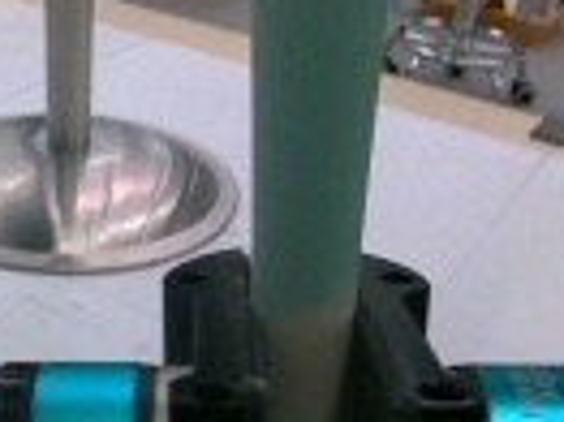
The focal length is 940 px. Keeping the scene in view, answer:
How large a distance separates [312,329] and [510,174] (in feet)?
1.312

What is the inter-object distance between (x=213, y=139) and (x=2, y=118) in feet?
0.339

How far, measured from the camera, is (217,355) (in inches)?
3.35

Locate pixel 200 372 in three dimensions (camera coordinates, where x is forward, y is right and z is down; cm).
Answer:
(8.2, -0.7, 1.4)

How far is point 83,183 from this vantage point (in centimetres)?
39.0

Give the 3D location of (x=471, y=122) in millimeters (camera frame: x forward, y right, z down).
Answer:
(554, 107, -49)

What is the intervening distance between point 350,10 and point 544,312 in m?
0.307

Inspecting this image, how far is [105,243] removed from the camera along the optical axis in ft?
1.180

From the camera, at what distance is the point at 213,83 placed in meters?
0.538

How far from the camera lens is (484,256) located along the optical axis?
399 mm

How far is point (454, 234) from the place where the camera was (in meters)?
0.413

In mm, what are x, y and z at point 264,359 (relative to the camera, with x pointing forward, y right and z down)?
(93, -2, 15)

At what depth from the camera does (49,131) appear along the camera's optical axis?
1.294 feet

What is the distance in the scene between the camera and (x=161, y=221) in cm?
38.1

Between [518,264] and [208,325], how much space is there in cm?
32.5

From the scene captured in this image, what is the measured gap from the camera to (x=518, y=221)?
0.433 meters
